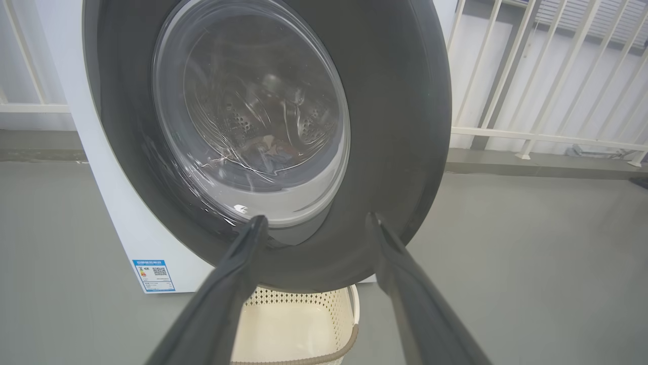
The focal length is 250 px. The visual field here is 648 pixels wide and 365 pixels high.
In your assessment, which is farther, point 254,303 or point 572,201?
point 572,201

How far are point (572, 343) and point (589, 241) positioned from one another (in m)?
0.563

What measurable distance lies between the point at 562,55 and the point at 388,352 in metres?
1.701

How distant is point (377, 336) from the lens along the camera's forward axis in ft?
1.772

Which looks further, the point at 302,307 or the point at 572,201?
the point at 572,201

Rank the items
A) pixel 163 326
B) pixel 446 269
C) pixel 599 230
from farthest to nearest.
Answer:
pixel 599 230 > pixel 446 269 > pixel 163 326

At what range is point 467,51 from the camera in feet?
4.081

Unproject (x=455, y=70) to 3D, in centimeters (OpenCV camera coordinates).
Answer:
(68.7, -55.1, 127.8)

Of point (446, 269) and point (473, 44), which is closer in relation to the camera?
point (446, 269)

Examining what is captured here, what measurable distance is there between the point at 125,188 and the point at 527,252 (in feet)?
3.652

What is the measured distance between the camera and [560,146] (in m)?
1.499

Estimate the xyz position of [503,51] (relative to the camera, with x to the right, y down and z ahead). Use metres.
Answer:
(0.939, -0.651, 1.260)

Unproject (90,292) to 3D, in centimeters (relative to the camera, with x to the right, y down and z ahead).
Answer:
(-56.0, 27.9, 57.3)

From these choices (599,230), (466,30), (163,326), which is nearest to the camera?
(163,326)

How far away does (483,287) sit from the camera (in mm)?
671

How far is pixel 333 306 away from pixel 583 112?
6.150 ft

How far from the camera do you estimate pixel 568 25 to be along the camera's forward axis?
117.8 cm

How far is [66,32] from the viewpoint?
0.300m

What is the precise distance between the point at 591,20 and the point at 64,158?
2.522 m

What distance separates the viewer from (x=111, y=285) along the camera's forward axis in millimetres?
596

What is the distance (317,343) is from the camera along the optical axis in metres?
0.523

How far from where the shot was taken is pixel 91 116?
35.4cm

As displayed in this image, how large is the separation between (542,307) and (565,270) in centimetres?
22.4
